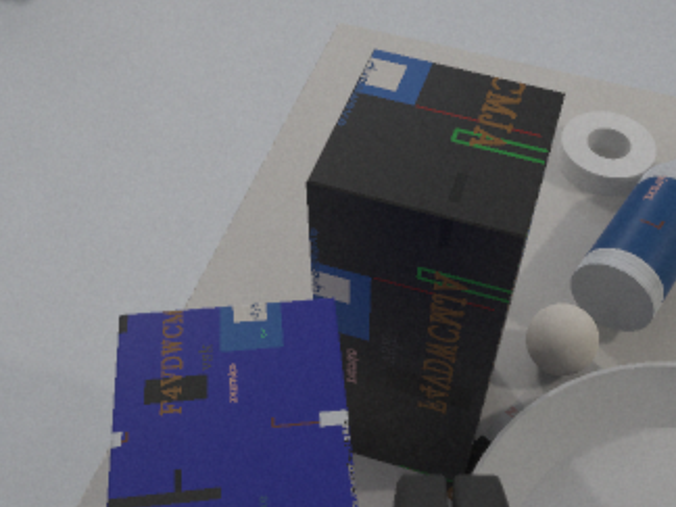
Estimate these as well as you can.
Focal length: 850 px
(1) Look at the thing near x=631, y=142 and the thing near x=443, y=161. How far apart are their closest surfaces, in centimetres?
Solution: ~17 centimetres
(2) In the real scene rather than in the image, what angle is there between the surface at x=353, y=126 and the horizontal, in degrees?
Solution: ~0°
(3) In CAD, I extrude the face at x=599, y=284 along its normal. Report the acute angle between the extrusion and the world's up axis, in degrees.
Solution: ~90°
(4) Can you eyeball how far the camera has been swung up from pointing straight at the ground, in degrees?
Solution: ~39°
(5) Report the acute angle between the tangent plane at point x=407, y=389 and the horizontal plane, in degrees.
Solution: ~90°
